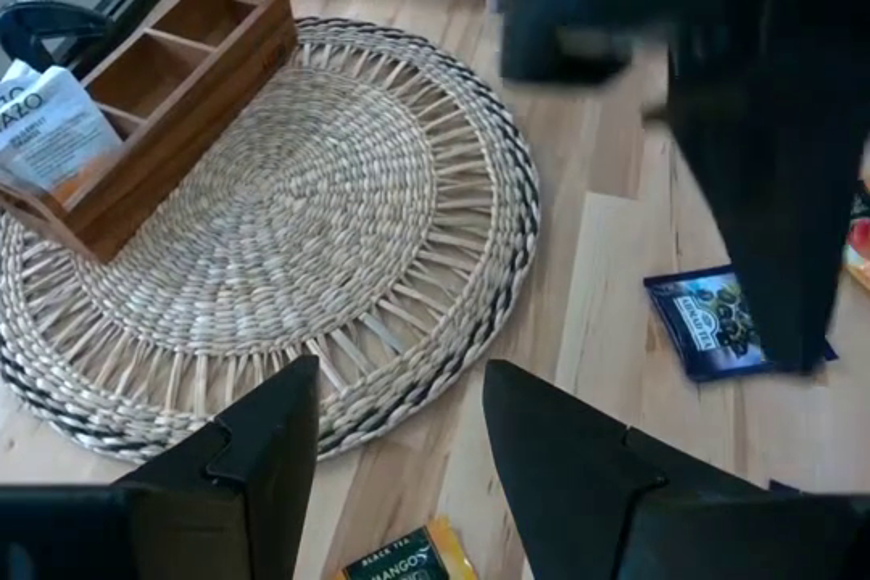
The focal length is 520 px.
Wrist-cam up/down from the gripper's centerline toward the brown wooden box located at (x=187, y=71): up
axial distance tip to the brown wooden box located at (x=187, y=71) (m): 0.315
forward reach from fingertips to the dark tea sachet located at (x=695, y=297) (m): 0.179
gripper lateral delta to the brown wooden box located at (x=187, y=71) (m): 0.140 to the left
L/R offset from the gripper to the dark tea sachet located at (x=695, y=297) (m): 0.176 to the right
